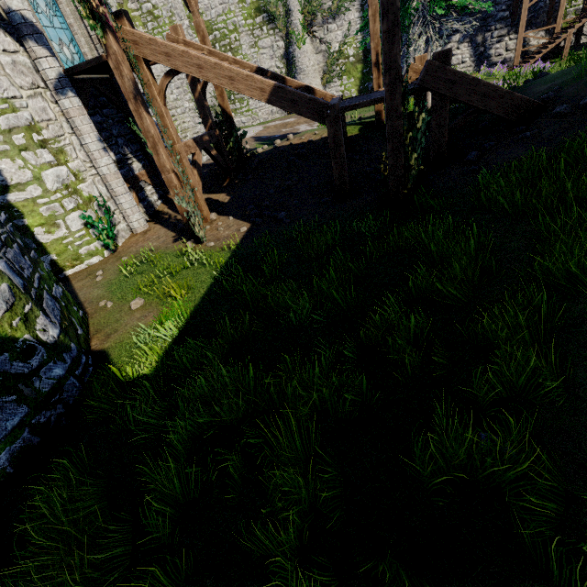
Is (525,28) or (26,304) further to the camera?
(525,28)

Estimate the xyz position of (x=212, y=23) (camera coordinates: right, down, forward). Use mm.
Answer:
(-7739, -25754, 27984)

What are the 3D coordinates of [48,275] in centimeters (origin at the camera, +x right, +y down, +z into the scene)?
(-495, -36, 592)

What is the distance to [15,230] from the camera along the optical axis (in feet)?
18.4

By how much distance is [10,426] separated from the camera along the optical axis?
12.8 ft

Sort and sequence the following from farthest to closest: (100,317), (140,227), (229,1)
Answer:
(229,1) > (140,227) > (100,317)

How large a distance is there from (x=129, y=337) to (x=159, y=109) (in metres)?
6.96

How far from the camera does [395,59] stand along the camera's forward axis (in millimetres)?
6008

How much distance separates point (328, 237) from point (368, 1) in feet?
29.1

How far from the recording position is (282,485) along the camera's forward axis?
2842mm

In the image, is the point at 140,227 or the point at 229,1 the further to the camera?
the point at 229,1

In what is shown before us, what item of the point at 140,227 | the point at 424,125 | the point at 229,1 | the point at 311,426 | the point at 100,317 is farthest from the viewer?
the point at 229,1

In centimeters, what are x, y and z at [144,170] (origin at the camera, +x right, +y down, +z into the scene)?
(-611, -506, 1204)

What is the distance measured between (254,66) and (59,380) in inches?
430

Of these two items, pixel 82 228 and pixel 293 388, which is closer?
pixel 293 388

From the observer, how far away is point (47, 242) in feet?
29.7

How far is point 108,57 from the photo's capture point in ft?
22.4

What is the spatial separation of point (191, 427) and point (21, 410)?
2.49 metres

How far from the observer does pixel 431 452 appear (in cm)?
283

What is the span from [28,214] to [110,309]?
4622mm

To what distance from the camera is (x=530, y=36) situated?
851 inches

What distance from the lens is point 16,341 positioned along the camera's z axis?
13.2 ft

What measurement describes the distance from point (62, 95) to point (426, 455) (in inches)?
493
